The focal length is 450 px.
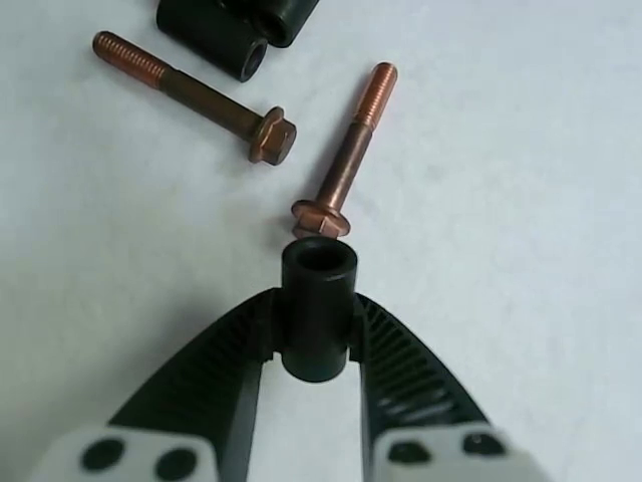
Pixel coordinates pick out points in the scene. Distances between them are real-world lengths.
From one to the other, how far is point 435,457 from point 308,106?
0.134 meters

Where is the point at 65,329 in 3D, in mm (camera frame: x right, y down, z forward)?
(-85, 28, 146)

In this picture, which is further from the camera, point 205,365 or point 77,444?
point 205,365

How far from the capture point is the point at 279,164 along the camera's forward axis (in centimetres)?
16.7

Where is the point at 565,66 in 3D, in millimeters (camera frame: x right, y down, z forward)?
(101, -75, 195)

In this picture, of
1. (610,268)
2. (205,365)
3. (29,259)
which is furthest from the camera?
(610,268)

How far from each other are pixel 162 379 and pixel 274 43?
0.133 m

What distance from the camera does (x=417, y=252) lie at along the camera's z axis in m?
0.168

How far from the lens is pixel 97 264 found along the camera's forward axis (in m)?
0.151

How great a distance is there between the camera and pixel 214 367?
0.099 meters

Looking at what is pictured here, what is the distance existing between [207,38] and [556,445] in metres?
0.192

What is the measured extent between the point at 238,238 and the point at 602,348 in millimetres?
142

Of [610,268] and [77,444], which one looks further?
[610,268]

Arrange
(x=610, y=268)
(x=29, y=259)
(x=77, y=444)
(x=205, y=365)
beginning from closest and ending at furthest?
1. (x=77, y=444)
2. (x=205, y=365)
3. (x=29, y=259)
4. (x=610, y=268)

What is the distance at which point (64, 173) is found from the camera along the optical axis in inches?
6.14

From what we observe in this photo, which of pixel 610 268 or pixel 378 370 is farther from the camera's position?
pixel 610 268

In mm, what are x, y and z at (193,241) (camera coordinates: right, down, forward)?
(-48, 0, 158)

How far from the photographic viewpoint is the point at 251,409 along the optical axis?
100mm

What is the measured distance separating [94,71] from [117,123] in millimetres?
21

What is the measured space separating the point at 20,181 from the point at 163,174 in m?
0.046

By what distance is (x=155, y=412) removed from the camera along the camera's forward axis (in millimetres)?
85

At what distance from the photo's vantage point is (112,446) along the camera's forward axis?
0.073 metres

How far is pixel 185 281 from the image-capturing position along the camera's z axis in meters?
0.157
